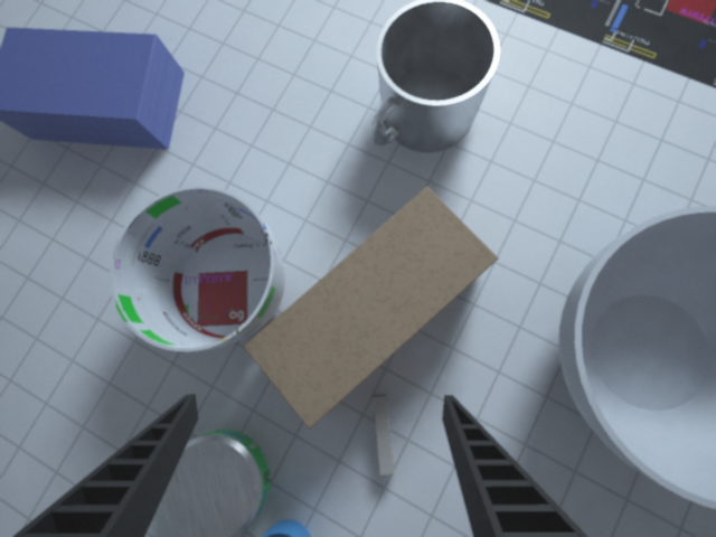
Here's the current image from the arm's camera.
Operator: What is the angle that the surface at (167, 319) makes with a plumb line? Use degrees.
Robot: 10
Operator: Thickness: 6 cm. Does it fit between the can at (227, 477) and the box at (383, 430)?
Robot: yes
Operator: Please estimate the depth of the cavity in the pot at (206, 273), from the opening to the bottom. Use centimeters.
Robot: 9
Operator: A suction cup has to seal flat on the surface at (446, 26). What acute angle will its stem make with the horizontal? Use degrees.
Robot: 1
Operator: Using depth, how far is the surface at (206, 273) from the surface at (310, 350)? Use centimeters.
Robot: 16
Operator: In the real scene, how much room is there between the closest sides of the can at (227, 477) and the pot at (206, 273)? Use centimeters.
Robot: 7
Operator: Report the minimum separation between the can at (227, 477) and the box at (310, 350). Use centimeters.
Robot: 6
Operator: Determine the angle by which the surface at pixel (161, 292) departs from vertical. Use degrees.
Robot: 11
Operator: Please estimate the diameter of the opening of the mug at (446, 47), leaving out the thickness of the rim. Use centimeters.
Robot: 9
